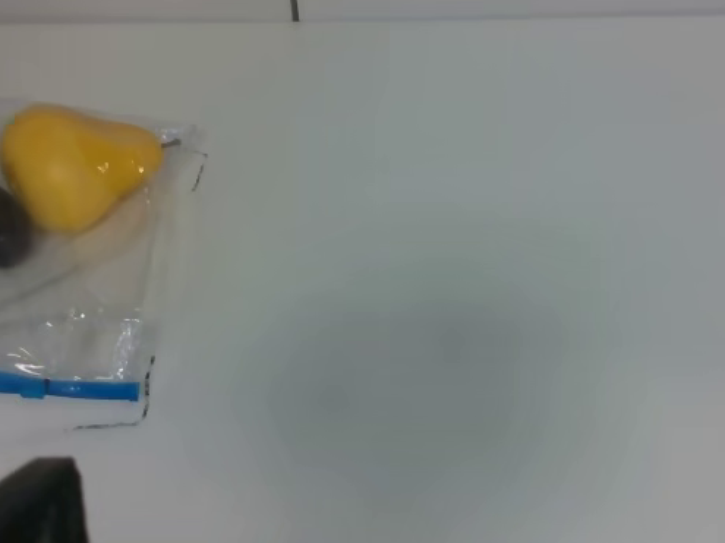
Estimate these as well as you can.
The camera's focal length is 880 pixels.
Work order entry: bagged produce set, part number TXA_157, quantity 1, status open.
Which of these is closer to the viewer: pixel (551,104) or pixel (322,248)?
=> Pixel (551,104) and pixel (322,248) differ in depth, and the closer of them is pixel (322,248).
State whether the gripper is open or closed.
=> It can't be determined, because too little of the gripper is in view.
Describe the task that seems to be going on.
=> possibly handling a zip bag of toy fruit
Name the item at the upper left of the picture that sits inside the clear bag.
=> a yellow pear, likely a toy
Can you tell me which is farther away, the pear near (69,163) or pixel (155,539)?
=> Between the pear near (69,163) and pixel (155,539), the greater distance from the camera belongs to the pear near (69,163).
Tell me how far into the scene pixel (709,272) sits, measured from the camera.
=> Pixel (709,272) is at a depth of 19 inches.
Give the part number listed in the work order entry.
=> The part number listed is TXA_157.
